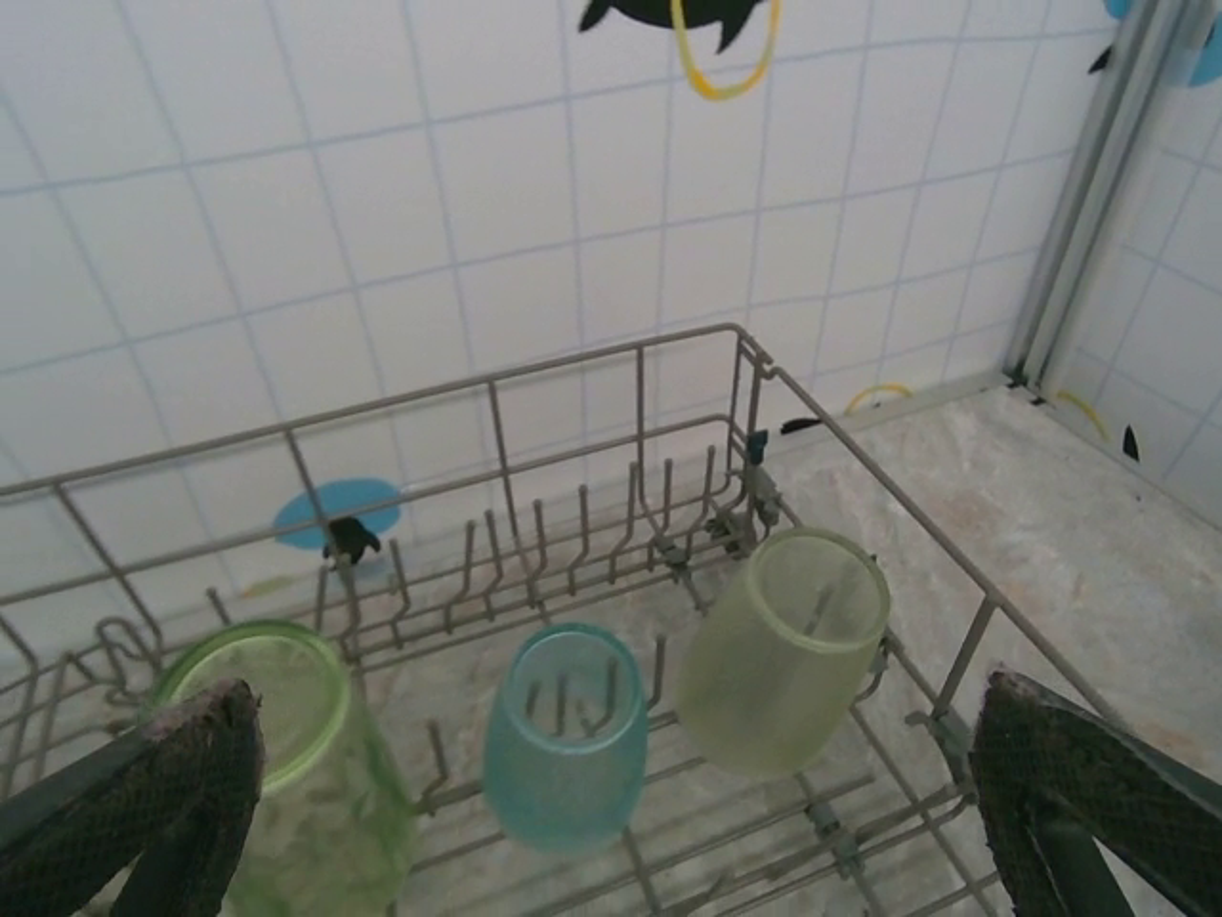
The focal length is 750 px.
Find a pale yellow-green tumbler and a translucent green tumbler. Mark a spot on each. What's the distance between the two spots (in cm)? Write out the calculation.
Pale yellow-green tumbler: at (783, 650), depth ≈ 29.2 cm
Translucent green tumbler: at (287, 736), depth ≈ 23.6 cm
Gap across the image ≈ 17.1 cm
Depth gap = 29.2 - 23.6 = 5.6 cm
Straight-line distance = √(gap across the image² + depth gap²) = √(17.1² + 5.6²) = 18.0 cm
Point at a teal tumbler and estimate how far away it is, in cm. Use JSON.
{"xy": [564, 736], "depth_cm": 27.7}
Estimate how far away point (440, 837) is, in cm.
38.1
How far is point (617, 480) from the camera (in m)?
0.600
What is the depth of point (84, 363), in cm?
40.9
